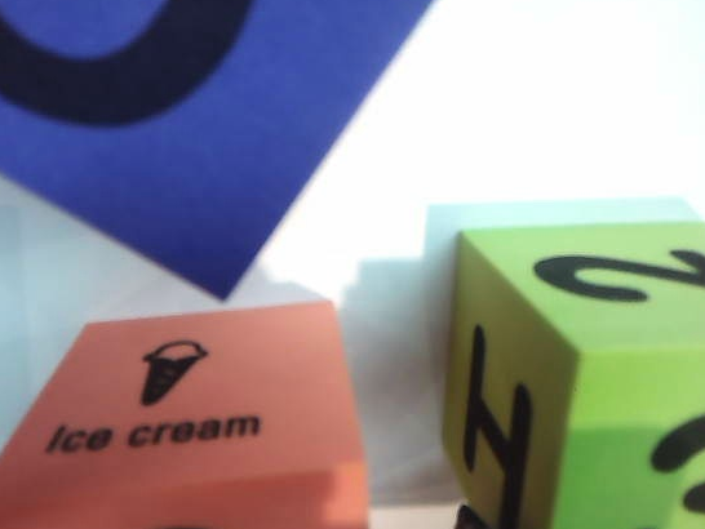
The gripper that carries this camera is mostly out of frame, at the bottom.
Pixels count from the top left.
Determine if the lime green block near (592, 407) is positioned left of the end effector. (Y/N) N
